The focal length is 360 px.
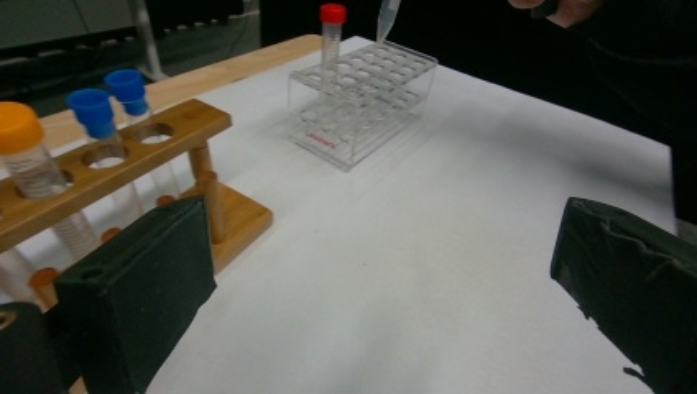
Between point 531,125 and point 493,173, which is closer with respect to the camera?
point 493,173

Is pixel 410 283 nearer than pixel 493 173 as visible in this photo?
Yes

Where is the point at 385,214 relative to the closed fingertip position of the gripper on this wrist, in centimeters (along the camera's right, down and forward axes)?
(2.2, 0.7, 19.3)

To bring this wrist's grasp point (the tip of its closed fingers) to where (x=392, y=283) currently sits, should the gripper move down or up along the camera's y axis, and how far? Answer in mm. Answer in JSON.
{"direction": "down", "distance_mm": 53}

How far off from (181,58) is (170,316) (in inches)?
86.85

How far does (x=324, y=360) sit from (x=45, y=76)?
80.84 inches

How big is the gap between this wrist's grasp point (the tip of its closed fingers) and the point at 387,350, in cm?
13.5

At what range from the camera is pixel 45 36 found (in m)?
1.345

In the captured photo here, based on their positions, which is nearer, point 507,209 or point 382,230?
point 382,230

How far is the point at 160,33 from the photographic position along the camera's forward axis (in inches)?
82.64

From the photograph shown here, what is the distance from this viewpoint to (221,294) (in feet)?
0.760

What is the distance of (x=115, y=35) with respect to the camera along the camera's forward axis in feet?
6.256

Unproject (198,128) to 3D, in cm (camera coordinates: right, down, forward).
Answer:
(-9.3, -4.3, 21.9)

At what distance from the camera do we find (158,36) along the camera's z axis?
210.7 cm

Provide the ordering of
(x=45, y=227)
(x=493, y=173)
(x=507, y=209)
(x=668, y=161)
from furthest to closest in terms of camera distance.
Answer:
(x=668, y=161) → (x=493, y=173) → (x=507, y=209) → (x=45, y=227)

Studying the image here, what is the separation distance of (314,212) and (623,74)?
31.7cm

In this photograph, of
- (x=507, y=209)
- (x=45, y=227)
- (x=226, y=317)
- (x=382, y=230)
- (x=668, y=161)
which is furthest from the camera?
(x=668, y=161)

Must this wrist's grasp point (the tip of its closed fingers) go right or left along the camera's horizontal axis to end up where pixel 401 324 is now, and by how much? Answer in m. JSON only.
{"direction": "right", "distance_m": 0.025}

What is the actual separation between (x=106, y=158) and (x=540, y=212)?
0.342 m

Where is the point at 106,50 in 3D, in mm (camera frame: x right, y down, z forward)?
(-1282, -783, 1871)

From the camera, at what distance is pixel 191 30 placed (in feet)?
7.392

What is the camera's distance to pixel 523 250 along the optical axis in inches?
11.54

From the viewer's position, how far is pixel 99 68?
5.636ft

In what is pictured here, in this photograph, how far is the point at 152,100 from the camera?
43.7cm

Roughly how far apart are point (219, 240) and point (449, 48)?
38.51 inches

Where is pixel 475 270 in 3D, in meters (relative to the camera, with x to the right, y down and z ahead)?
(0.097, 0.055, 0.272)

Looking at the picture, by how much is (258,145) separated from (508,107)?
348 millimetres
